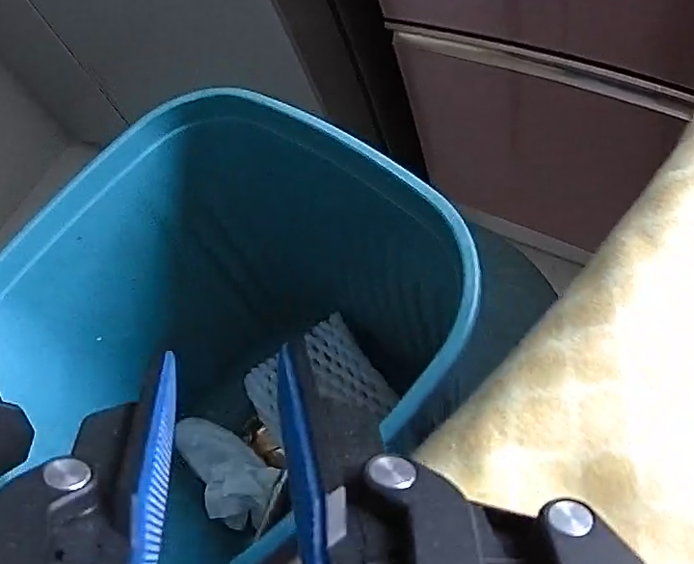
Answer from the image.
For this image, determine the depth of the surface at (153, 194).
280 millimetres

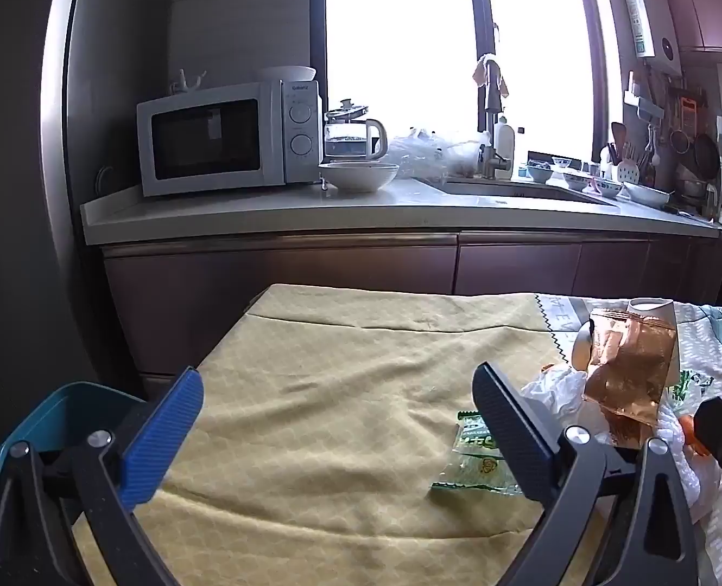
For this image, determine the depth of the surface at (442, 484).
187 millimetres

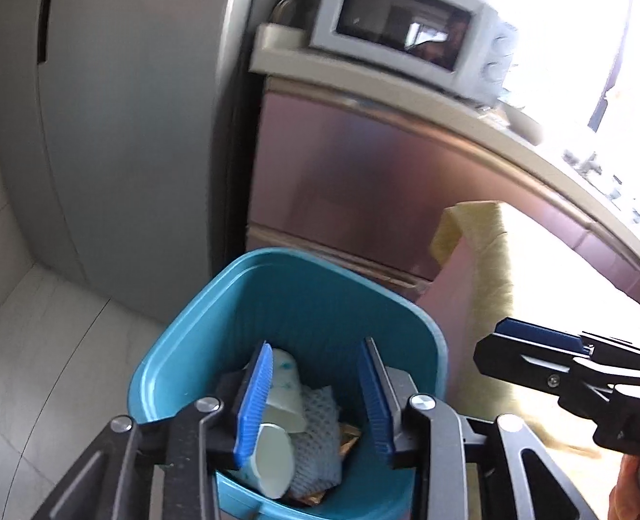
For this image, determine the depth of the surface at (213, 261).
620 millimetres

